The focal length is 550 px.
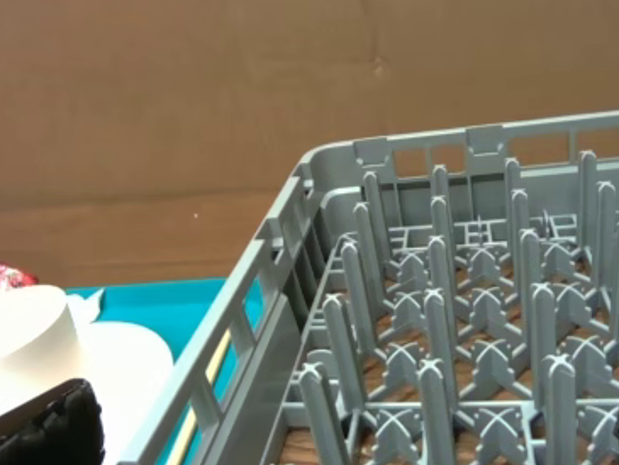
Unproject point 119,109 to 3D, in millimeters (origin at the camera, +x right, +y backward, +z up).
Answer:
(-234, -701, 154)

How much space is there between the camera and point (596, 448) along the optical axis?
0.835 feet

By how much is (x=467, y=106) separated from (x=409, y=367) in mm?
343

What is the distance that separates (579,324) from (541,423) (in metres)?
0.09

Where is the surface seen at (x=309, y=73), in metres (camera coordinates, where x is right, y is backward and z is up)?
(0.001, -0.604, 0.175)

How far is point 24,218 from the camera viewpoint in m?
0.79

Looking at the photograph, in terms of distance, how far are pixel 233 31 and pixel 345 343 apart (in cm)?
43.1

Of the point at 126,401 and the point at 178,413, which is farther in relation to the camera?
the point at 126,401

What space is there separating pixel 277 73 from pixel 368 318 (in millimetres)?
360

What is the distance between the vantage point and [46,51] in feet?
2.27

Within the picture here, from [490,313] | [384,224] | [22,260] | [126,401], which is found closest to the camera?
[490,313]

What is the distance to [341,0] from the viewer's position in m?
0.56

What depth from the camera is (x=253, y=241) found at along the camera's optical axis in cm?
33.8

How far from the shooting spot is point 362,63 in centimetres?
58.1

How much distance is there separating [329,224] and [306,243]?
2.21 inches

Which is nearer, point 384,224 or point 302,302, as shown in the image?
point 302,302

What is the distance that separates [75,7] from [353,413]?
1.885 ft

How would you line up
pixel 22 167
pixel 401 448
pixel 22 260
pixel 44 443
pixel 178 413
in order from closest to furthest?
pixel 44 443 < pixel 178 413 < pixel 401 448 < pixel 22 260 < pixel 22 167

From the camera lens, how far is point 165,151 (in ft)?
2.33

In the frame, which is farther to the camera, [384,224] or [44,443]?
[384,224]

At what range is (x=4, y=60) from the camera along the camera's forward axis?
716 millimetres

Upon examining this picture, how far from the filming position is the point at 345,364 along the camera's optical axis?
0.30m

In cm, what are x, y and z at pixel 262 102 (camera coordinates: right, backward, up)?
(-5.3, -63.7, 15.0)
